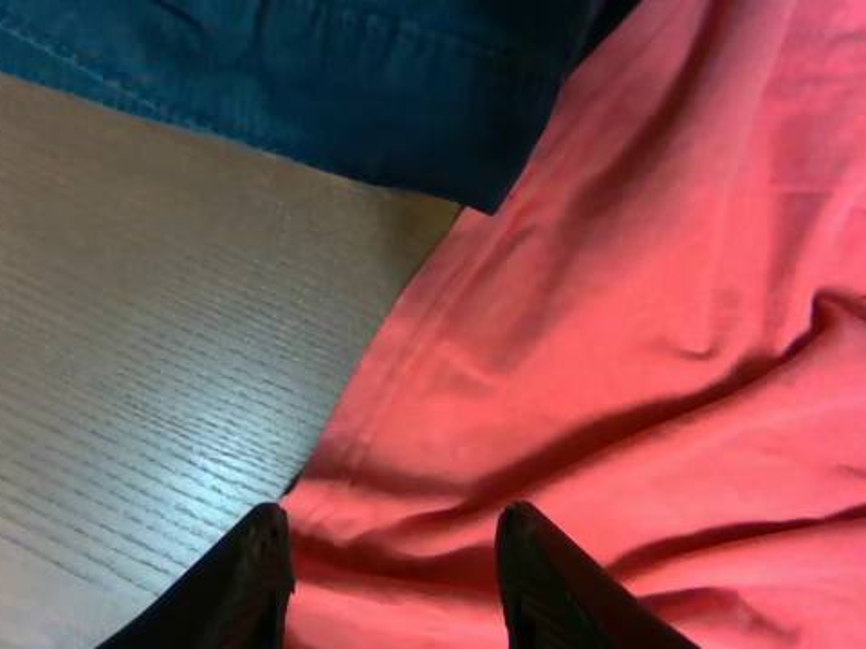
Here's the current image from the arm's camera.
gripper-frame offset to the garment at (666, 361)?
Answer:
right by 10.7 centimetres, then down by 4.2 centimetres, then forward by 12.9 centimetres
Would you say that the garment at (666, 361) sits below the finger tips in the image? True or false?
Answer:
false
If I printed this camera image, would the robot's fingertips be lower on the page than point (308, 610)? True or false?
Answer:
false
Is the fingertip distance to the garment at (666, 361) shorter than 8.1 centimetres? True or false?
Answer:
false
